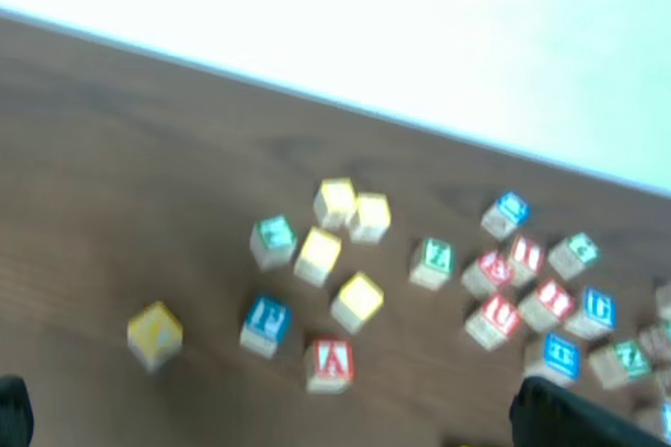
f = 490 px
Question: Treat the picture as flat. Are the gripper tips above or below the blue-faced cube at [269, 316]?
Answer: below

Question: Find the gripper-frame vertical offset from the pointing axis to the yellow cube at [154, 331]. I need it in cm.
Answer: 15.2 cm down

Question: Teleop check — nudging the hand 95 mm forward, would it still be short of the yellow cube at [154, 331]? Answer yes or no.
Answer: yes

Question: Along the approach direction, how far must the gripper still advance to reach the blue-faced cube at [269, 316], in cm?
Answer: 24.6 cm

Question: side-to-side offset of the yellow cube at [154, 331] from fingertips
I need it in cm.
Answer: 8.3 cm to the left

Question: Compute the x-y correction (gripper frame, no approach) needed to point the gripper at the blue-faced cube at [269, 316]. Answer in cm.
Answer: 0.2 cm to the right, 15.7 cm down

